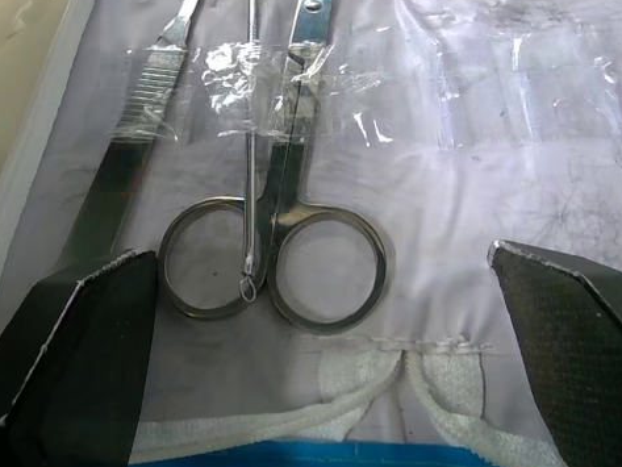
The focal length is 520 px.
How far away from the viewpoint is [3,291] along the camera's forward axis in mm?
102

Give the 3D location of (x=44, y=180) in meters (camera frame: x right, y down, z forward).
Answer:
(-0.063, -0.013, 0.116)

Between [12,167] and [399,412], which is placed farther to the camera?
[12,167]

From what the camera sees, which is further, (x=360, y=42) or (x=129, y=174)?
(x=360, y=42)

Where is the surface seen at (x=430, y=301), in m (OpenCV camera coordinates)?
(0.024, 0.014, 0.105)

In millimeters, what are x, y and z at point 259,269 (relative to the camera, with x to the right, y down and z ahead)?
(-11, 7, 105)

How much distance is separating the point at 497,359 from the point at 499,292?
13 millimetres

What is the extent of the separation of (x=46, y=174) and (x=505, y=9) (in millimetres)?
126

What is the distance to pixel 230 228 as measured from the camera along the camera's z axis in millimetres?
111

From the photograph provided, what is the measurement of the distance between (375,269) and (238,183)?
0.121ft

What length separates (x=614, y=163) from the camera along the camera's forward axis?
11.8 centimetres

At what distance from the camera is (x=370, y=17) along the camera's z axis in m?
0.141

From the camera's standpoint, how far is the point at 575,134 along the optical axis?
122 mm

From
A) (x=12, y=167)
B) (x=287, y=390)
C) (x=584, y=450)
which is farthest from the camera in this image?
(x=12, y=167)

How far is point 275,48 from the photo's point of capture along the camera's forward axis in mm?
135

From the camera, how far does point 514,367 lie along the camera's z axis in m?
0.097

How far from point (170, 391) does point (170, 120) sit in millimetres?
67

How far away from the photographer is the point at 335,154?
12.0 cm

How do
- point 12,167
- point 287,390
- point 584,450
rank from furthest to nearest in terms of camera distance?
point 12,167 > point 287,390 > point 584,450

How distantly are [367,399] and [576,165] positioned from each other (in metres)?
0.071

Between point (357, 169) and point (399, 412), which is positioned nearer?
point (399, 412)

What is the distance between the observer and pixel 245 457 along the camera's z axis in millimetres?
88

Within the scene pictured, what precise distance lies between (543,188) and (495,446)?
0.185 ft
